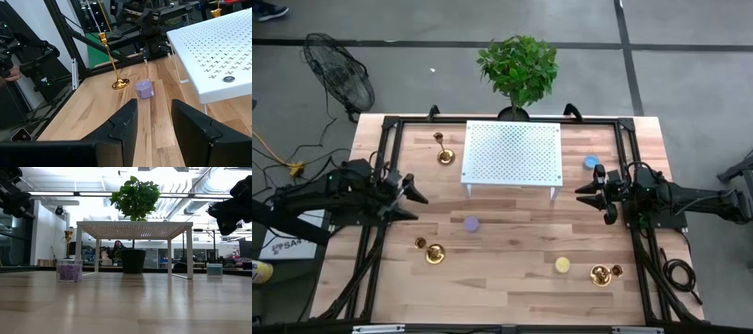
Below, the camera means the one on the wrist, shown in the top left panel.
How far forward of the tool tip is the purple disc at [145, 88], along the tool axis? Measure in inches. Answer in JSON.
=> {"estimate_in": 12.5}
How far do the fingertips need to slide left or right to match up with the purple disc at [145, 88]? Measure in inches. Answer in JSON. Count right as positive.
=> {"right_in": -0.1}
